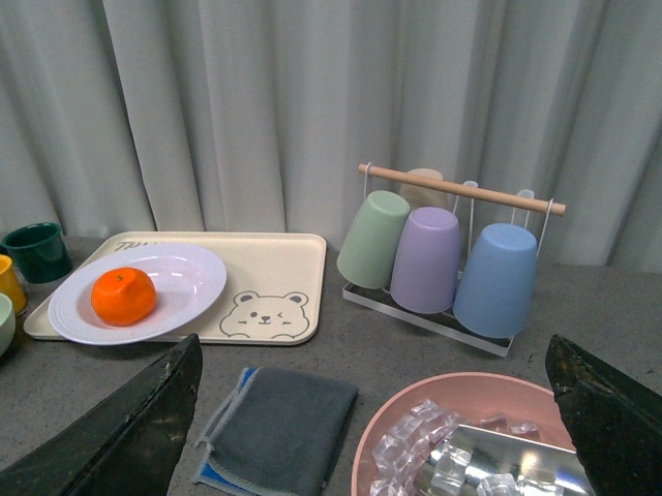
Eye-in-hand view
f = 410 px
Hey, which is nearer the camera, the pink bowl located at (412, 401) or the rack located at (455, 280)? the pink bowl
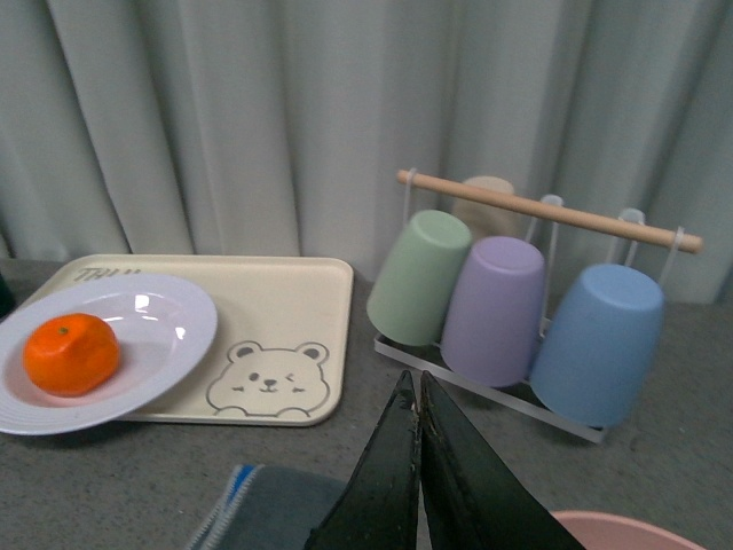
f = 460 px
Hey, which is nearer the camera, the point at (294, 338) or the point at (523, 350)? the point at (523, 350)
